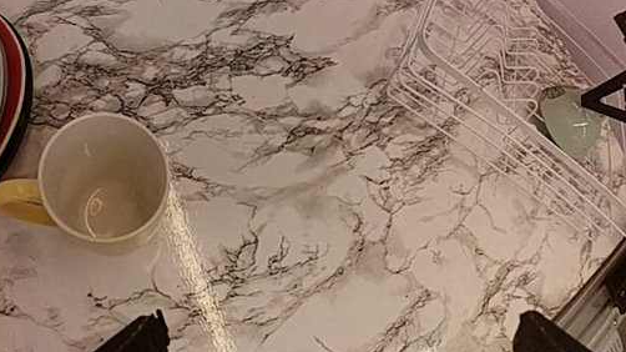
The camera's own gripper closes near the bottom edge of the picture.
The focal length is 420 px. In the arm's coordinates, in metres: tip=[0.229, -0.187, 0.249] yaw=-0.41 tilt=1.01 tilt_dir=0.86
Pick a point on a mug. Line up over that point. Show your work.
Mug: pixel (100, 187)
Spot straight below the gripper: (207, 336)
Offset right in the image ≈ -0.097 m
Offset up in the image ≈ 0.105 m
Image right, in the arm's axes = (cos(yaw), sin(yaw)) = (cos(-0.41), sin(-0.41)) = (0.917, -0.399)
Image up, in the arm's axes = (-sin(yaw), cos(yaw)) = (0.399, 0.917)
Move = offset right · image right + offset up · image up = -0.097 · (0.917, -0.399) + 0.105 · (0.399, 0.917) = (-0.047, 0.135) m
Target = tip + move = (0.229, -0.187) + (-0.047, 0.135) = (0.182, -0.052) m
Length of the move = √((-0.047)² + 0.135²) = 0.143 m
Already lined up (within 0.02 m)? 0.143 ≥ 0.02, so no
